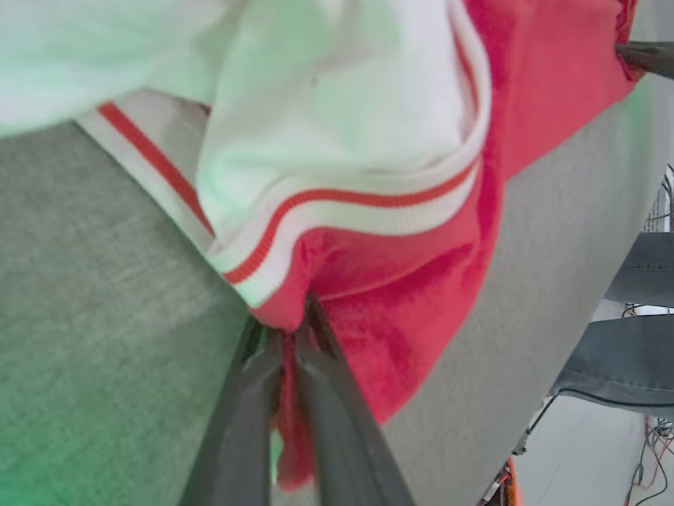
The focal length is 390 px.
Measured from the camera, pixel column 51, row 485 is 8.2cm away.
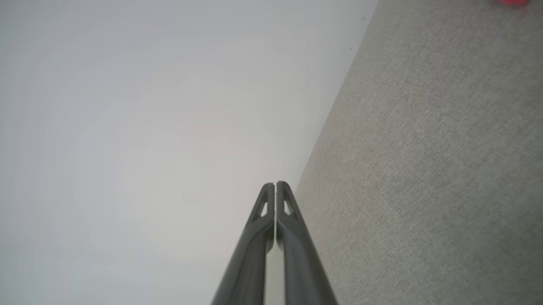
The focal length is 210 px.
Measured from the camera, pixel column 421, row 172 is 16.9cm away.
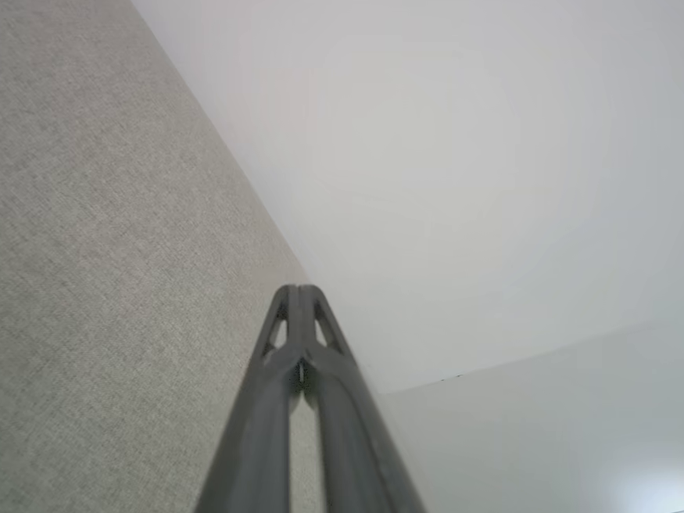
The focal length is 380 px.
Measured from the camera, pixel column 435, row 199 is 65.8cm away.
